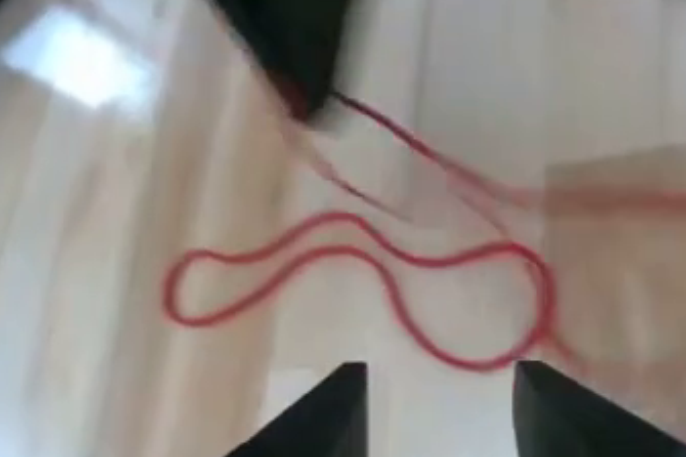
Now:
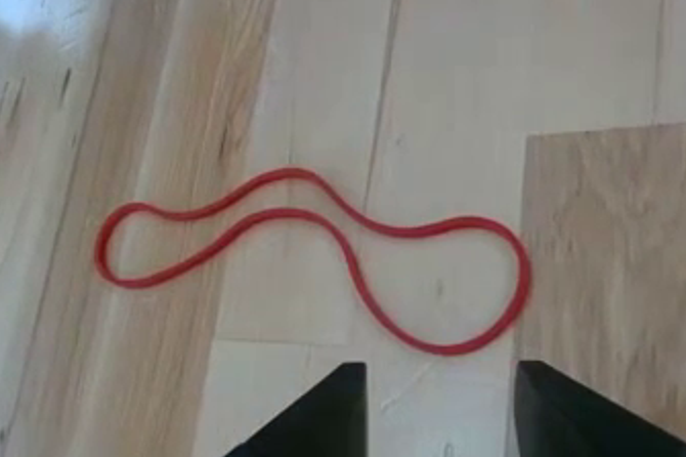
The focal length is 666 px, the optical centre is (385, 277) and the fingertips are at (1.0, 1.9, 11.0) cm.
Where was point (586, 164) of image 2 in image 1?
[603, 187]
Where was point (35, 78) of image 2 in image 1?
[109, 146]
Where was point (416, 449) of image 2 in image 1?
out of view
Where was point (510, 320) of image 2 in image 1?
[537, 335]
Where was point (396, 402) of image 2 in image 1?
[435, 418]
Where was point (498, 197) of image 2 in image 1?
[521, 223]
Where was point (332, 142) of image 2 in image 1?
[371, 184]
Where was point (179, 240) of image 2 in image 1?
[236, 281]
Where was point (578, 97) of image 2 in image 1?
[591, 126]
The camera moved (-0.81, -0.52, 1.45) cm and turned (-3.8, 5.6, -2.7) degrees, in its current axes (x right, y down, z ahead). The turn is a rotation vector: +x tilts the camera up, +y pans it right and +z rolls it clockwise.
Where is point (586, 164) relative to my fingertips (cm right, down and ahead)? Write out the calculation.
In image 1: (603, 187)
Lens distortion: small
With the camera's turn undone = (603, 187) rotated by (3.8, -5.6, 2.7) degrees = (540, 153)
Disparity in x = 540 − 586 = -46 px
Pixels from centre = 540 − 385 = 155 px
Depth = (focal length × move right − pixels from centre × move ahead) / disparity = (666 × (-0.81) − 155 × 1.45) / (-46) = (-539.46 − 224.75) / (-46) = -764.21 / (-46) = 16.6 cm
Right of the camera = (x − centre x) × depth / focal length = (586 − 385) × 16.6 / 666 = 5.0 cm
Down from the camera = (y − centre y) × depth / focal length = (164 − 277) × 16.6 / 666 = -2.8 cm
Offset = (right, down, depth) − fingertips = (5.0, -2.8, 16.6) − (1.0, 1.9, 11.0) = (4.0, -4.7, 5.6) cm
Between the fingers? no
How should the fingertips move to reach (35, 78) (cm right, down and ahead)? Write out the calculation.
In image 1: (109, 146)
Lens distortion: small
With the camera's turn undone = (109, 146) rotated by (3.8, -5.6, 2.7) degrees = (32, 77)
Disparity in x = 32 − 35 = -3 px, too small to triangulate
Depth ≈ 26.6 cm
Right of the camera = (x − centre x) × depth / focal length = (35 − 385) × 26.6 / 666 = -14.0 cm
Down from the camera = (y − centre y) × depth / focal length = (78 − 277) × 26.6 / 666 = -7.9 cm
Offset = (right, down, depth) − fingertips = (-14.0, -7.9, 26.6) − (1.0, 1.9, 11.0) = (-15.0, -9.8, 15.6) cm
Between the fingers? no
